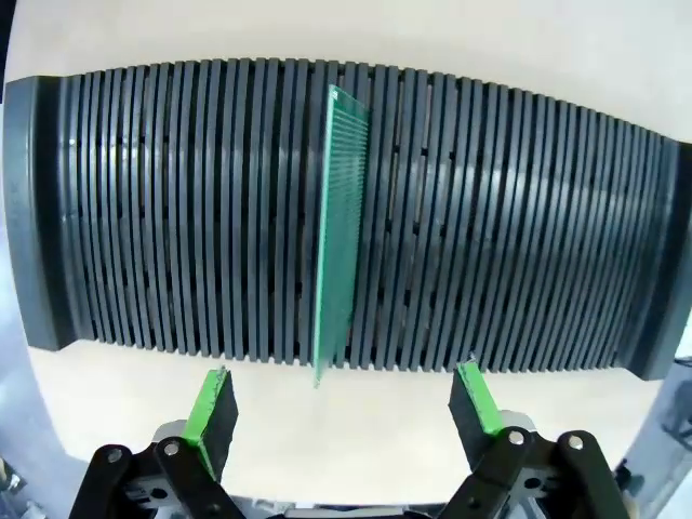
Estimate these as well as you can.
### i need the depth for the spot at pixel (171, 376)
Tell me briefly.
Roughly 24.7 centimetres from the viewpoint.

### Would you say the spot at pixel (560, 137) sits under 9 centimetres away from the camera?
nope

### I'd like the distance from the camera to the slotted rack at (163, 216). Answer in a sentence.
That's 20.7 centimetres.

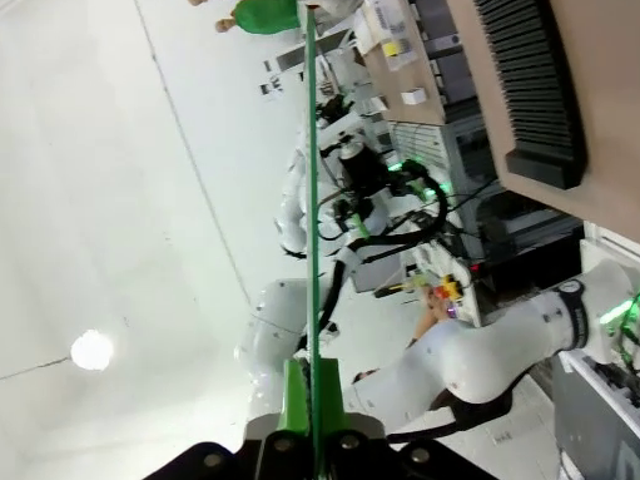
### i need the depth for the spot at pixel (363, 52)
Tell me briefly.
Roughly 230.7 centimetres from the viewpoint.

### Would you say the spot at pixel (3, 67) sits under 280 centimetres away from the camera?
nope

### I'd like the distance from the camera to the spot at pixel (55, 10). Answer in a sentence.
That's 440.9 centimetres.

